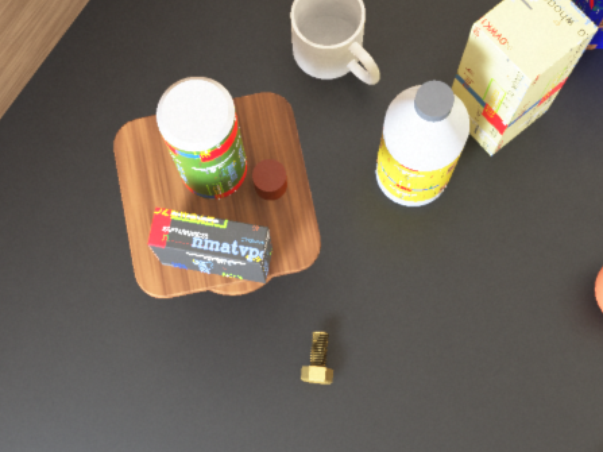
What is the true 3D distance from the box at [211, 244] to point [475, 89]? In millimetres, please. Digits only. 320
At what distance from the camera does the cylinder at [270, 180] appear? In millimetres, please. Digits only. 794
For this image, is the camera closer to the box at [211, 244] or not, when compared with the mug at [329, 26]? yep
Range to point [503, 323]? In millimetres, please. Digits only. 976
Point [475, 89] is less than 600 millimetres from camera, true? nope
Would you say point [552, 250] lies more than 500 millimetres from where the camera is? yep
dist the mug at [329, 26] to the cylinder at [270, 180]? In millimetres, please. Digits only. 303
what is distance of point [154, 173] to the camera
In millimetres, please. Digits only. 825
